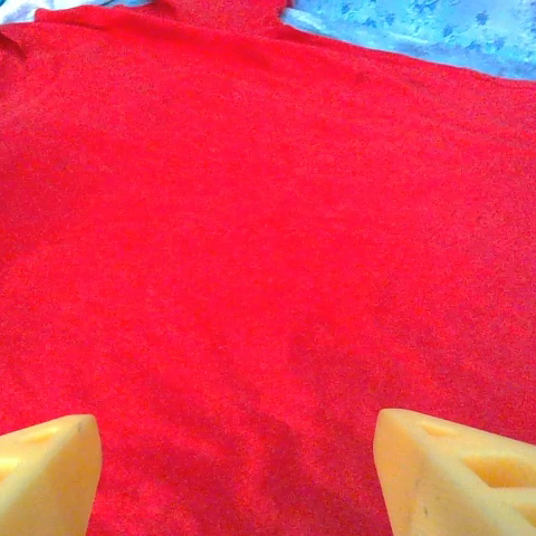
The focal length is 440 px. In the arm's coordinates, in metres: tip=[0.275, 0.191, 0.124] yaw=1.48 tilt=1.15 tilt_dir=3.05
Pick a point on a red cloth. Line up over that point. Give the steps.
Red cloth: at (222, 240)
Spot straight below the gripper: (239, 528)
Offset right in the picture ~ -0.007 m
Offset up in the picture ~ 0.153 m
Picture right, in the arm's axes = (cos(yaw), sin(yaw)) = (cos(1.48), sin(1.48)) = (0.091, 0.996)
Picture up, in the arm's axes = (-sin(yaw), cos(yaw)) = (-0.996, 0.091)
Move = offset right * picture right + offset up * picture up = -0.007 * (0.091, 0.996) + 0.153 * (-0.996, 0.091) = (-0.153, 0.007) m
New position = tip + move = (0.275, 0.191) + (-0.153, 0.007) = (0.122, 0.198) m
Length of the move = sqrt((-0.153)**2 + 0.007**2) = 0.153 m
Lined up to begin with (within 0.02 m)? 0.153 >= 0.02, so no
